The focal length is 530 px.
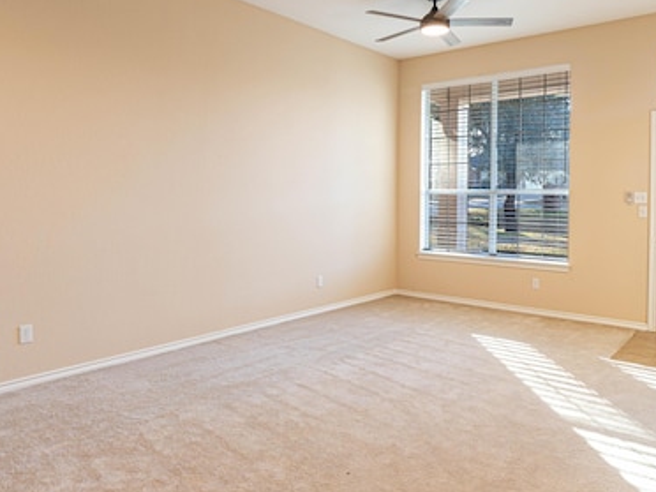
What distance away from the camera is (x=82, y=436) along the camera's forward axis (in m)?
3.08

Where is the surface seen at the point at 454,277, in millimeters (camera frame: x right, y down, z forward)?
(1573, 380, 6509)

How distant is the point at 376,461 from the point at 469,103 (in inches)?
190

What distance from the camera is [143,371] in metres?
4.14

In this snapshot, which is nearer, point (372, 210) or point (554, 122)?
point (554, 122)

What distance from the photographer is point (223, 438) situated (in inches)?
118

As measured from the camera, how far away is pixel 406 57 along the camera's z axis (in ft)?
22.0

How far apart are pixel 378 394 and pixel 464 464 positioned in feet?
3.27

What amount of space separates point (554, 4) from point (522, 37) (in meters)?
1.03

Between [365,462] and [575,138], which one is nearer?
[365,462]

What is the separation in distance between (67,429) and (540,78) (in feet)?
17.8

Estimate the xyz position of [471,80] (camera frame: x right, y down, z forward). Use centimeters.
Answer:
(175, -201, 618)

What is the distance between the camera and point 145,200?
14.4 ft

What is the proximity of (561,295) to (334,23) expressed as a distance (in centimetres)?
379

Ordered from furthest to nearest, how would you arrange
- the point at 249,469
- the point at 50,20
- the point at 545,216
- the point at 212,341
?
the point at 545,216 → the point at 212,341 → the point at 50,20 → the point at 249,469

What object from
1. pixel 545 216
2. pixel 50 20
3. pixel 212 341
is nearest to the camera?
pixel 50 20

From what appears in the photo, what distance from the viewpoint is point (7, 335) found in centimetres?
374

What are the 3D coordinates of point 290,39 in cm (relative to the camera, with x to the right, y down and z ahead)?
(-38, -215, 542)

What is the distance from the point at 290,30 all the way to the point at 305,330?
306 centimetres

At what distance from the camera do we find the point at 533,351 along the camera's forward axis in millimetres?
4433

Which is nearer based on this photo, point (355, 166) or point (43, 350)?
point (43, 350)

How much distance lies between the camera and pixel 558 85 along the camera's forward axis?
5.55 meters

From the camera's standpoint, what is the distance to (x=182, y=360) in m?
4.37
